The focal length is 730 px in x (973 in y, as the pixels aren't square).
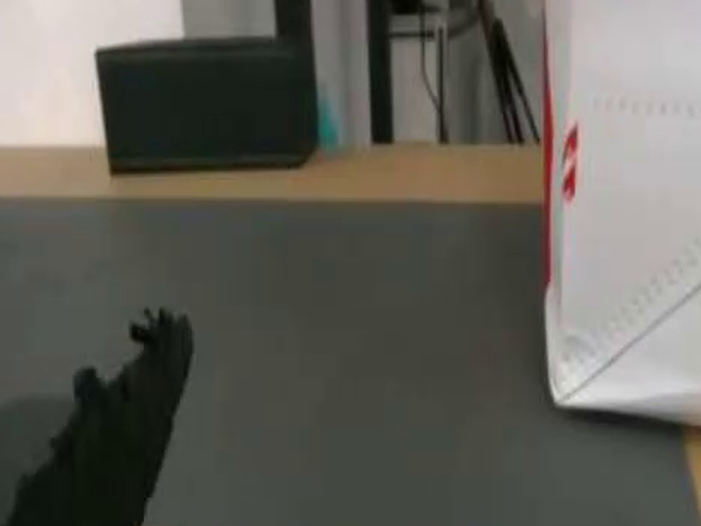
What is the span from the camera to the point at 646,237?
0.888 feet

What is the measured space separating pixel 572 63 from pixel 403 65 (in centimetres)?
166.0

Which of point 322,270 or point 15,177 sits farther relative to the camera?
point 15,177

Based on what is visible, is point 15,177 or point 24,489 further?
point 15,177

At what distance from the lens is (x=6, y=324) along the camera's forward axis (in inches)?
18.12

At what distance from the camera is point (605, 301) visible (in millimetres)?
283

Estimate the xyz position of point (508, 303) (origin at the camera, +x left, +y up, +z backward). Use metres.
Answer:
(-0.093, -0.018, -0.424)

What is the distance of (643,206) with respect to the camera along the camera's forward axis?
0.883 feet

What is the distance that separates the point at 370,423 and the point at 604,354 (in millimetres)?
104

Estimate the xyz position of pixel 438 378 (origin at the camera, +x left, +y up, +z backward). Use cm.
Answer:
(-4.3, -4.2, -35.3)

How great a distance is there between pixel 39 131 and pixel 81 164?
16.7 centimetres

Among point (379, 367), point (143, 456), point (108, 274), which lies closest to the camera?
point (143, 456)

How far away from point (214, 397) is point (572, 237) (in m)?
0.179

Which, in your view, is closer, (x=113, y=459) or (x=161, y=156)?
(x=113, y=459)

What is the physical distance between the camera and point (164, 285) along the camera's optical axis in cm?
49.4

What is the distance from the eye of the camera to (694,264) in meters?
0.264

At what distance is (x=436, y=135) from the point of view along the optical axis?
1.976 metres

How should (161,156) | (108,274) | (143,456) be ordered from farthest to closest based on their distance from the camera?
1. (161,156)
2. (108,274)
3. (143,456)

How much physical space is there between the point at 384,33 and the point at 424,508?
1.327 metres

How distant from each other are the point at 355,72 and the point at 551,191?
128.7 cm

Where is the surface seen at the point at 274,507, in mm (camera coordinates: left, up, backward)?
(29, -70, -280)

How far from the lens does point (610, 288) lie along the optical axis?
281 mm

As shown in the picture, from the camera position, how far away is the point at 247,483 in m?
0.295
